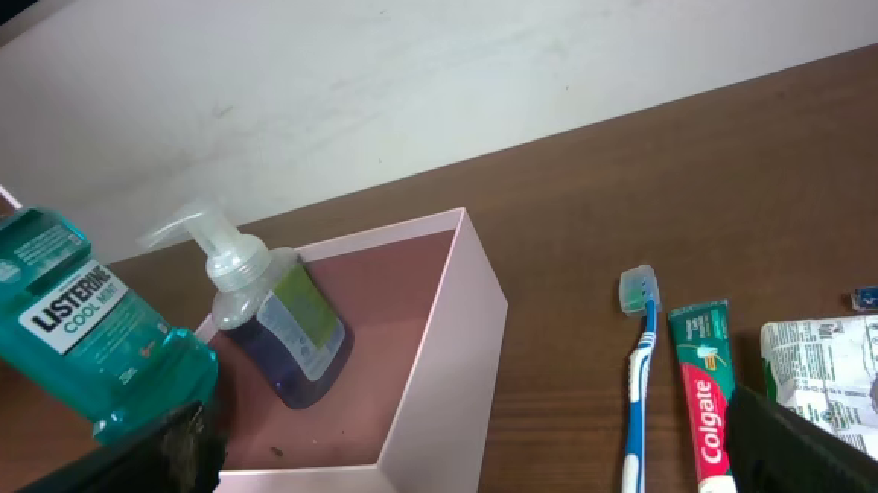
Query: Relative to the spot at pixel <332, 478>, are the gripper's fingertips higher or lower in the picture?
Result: Higher
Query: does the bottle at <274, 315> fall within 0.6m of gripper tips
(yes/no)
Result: Yes
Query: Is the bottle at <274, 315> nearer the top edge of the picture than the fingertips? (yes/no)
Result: Yes
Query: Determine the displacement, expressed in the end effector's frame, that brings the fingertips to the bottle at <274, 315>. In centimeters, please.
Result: left by 12.2, down by 11.7 and forward by 22.0
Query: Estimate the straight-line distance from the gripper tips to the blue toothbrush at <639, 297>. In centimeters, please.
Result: 25.8
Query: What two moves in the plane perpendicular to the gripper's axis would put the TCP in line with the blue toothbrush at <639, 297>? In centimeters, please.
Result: right by 12.3 and down by 9.3
